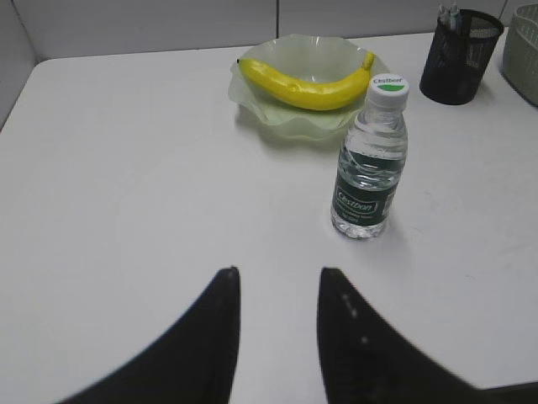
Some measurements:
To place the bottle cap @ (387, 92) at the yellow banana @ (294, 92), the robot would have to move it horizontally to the left in the image.
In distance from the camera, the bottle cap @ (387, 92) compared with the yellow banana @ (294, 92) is closer.
